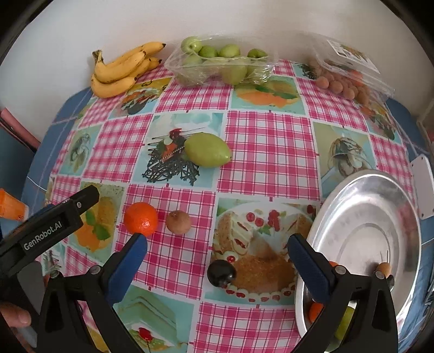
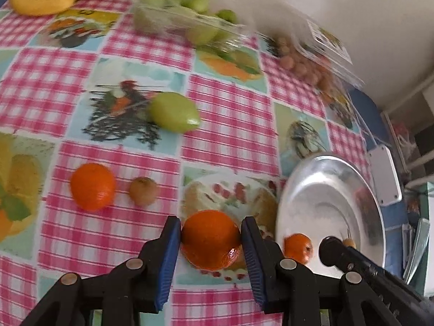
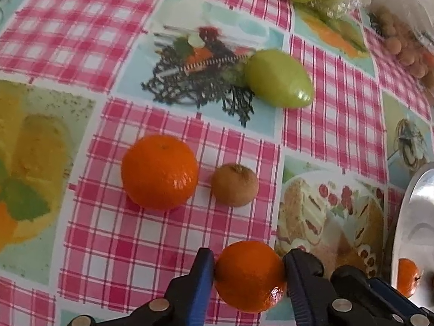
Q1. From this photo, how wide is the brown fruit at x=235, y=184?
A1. The brown fruit at x=235, y=184 is roughly 2.7 centimetres across.

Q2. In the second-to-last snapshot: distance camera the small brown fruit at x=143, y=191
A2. The distance from the camera to the small brown fruit at x=143, y=191 is 17.7 centimetres.

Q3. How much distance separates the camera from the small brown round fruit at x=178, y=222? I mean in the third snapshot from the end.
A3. The small brown round fruit at x=178, y=222 is at a depth of 16.1 centimetres.

